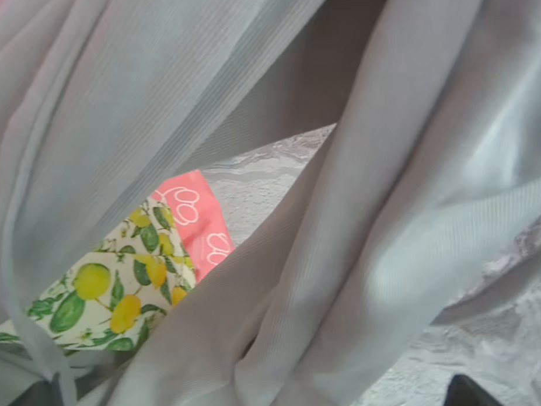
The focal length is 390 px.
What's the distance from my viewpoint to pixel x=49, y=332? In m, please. Somewhere near 0.222 metres.
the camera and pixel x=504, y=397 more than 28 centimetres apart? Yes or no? yes
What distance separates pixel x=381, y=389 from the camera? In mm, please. Close to 392 millimetres.
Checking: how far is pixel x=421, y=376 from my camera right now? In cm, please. 40.8 centimetres from the camera.
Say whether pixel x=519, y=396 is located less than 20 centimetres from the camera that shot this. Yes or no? no
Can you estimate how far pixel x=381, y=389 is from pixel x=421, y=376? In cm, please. About 4.6 centimetres.
